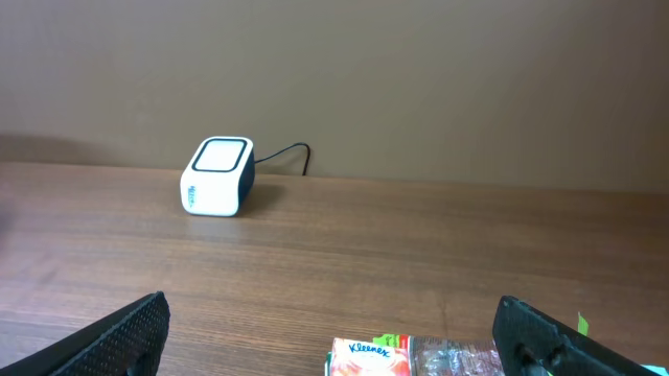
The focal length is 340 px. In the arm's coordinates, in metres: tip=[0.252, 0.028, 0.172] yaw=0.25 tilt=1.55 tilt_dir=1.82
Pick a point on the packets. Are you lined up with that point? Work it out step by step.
Packets: at (402, 358)
Going straight down, the gripper lands: below the picture
Error right in the picture ≈ 0.052 m
Error up in the picture ≈ 0.093 m
Picture right, in the arm's axes = (cos(yaw), sin(yaw)) = (cos(0.25), sin(0.25)) = (0.969, 0.247)
Picture up, in the arm's axes = (-sin(yaw), cos(yaw)) = (-0.247, 0.969)
Move = error right × picture right + error up × picture up = 0.052 × (0.969, 0.247) + 0.093 × (-0.247, 0.969) = (0.027, 0.103) m
New position = tip + move = (0.252, 0.028) + (0.027, 0.103) = (0.279, 0.131) m
Length of the move = √(0.027² + 0.103²) = 0.106 m
Lined up (within 0.02 m)? 0.106 ≥ 0.02, so no
